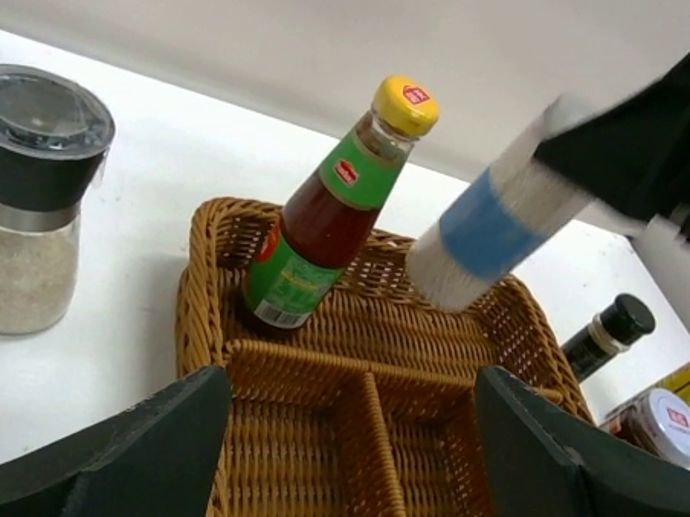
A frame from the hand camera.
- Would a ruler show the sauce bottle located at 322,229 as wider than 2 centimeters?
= yes
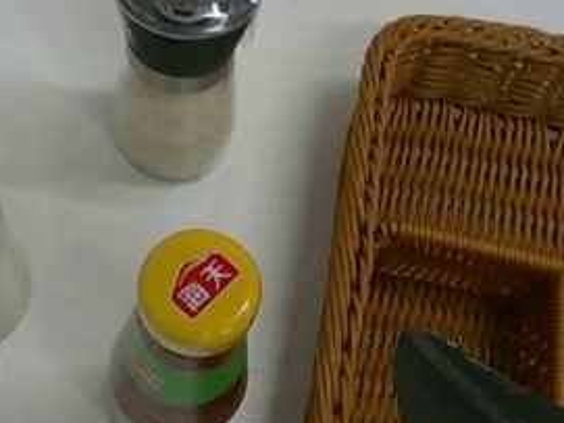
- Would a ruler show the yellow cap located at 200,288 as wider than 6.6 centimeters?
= no
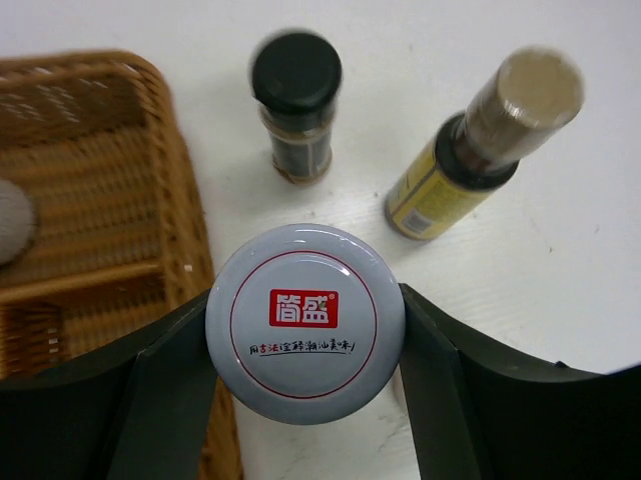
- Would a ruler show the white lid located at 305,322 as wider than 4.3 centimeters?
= yes
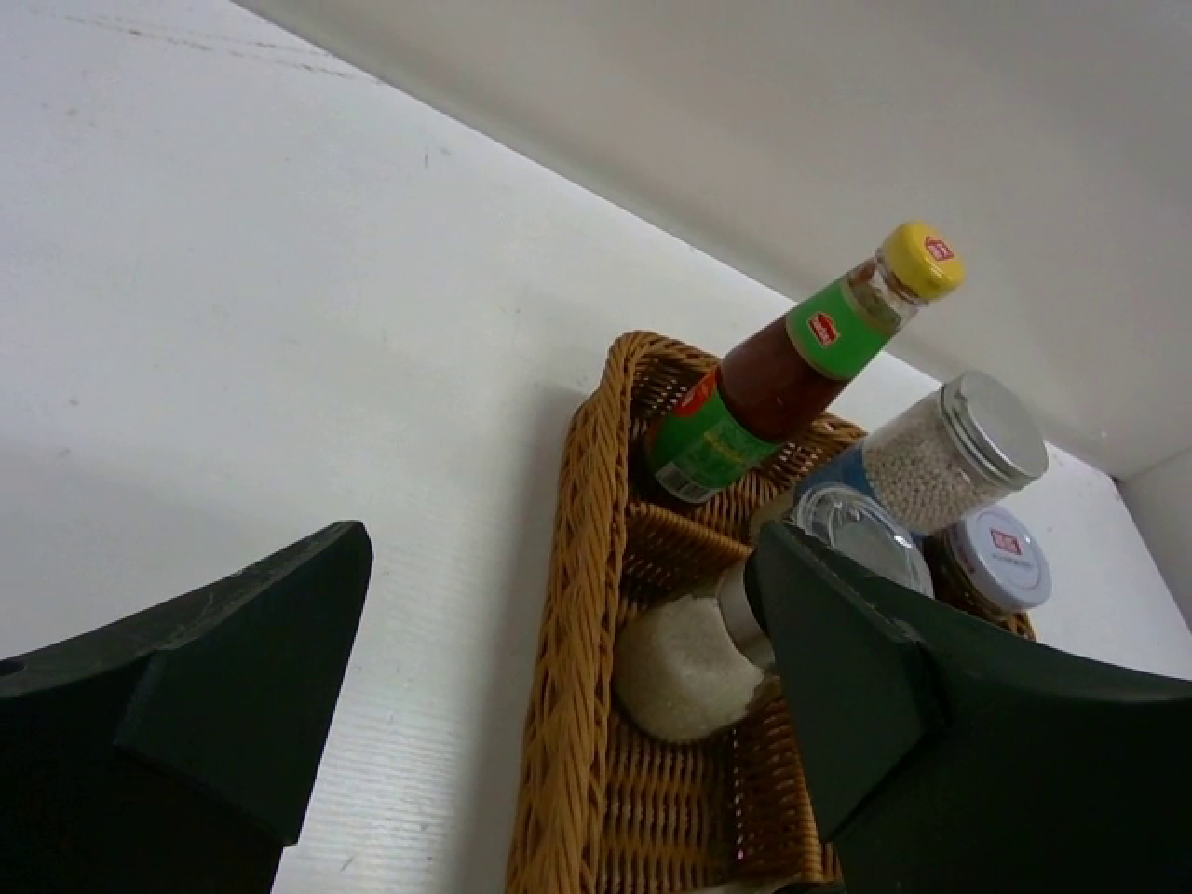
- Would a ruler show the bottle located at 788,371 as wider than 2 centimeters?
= yes
